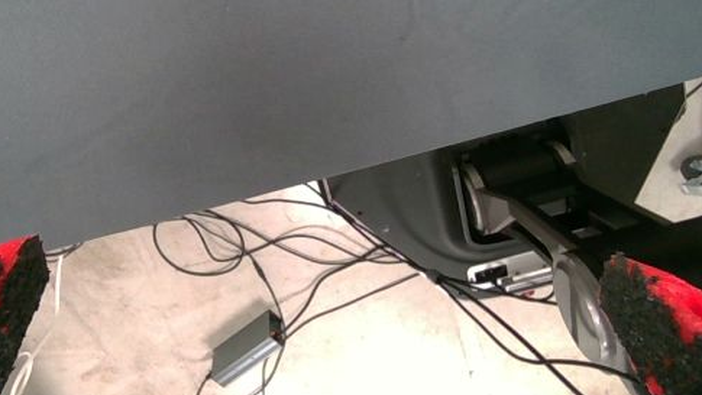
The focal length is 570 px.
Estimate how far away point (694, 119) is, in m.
1.372
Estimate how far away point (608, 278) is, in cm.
9.8
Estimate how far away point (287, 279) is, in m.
1.590
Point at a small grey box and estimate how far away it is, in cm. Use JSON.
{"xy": [246, 347], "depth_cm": 161.9}
